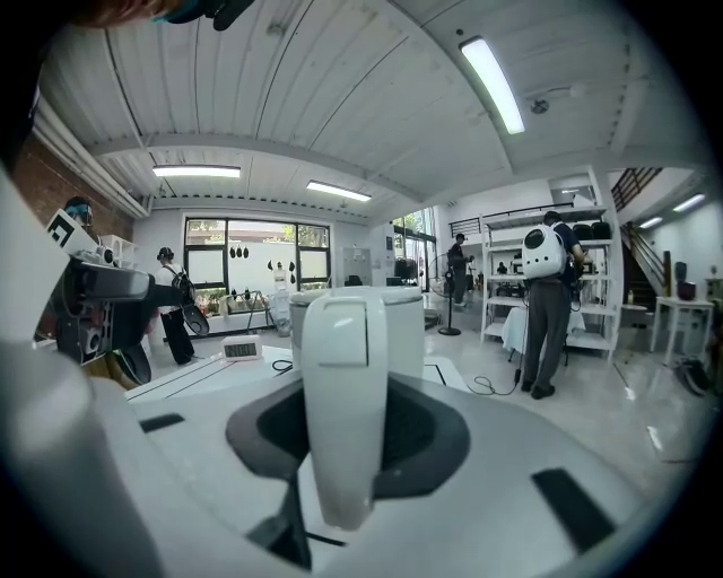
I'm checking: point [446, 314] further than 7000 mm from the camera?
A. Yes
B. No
B

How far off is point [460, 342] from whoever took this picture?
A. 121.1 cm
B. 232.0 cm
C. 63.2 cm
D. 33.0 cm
B

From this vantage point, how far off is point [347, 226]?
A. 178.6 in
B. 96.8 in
A

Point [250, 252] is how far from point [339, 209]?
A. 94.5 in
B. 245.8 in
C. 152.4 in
A

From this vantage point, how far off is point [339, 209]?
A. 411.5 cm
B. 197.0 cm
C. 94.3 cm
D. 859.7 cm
A

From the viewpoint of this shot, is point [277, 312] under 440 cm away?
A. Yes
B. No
A

